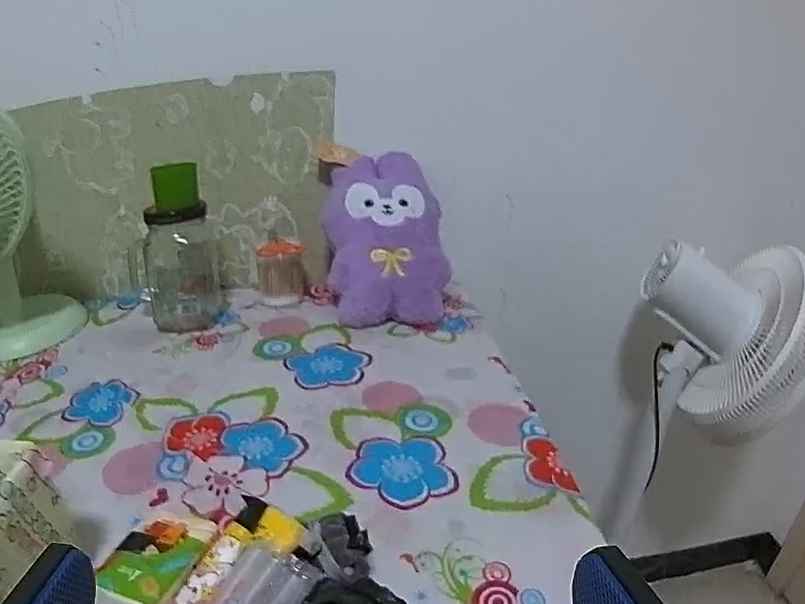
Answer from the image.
[request] Suppose you skip the white floor fan except when it is nearer the camera than the green tissue pack. Do you skip the white floor fan?
[reply] yes
[request] If the image were wrongly displayed as its mirror image, which way would one look from the green tissue pack to find the purple plush rabbit, left or right?
[reply] left
[request] Suppose you list the objects from nearest to farthest relative to the camera. Is the purple plush rabbit listed later than the green tissue pack?
[reply] yes
[request] To approach the white floor fan from the side facing the green tissue pack, do I come in from the right or left, in the camera view?
[reply] left
[request] If the robot shifts sideways to the camera's right, does it go toward or away from the white floor fan?
[reply] toward
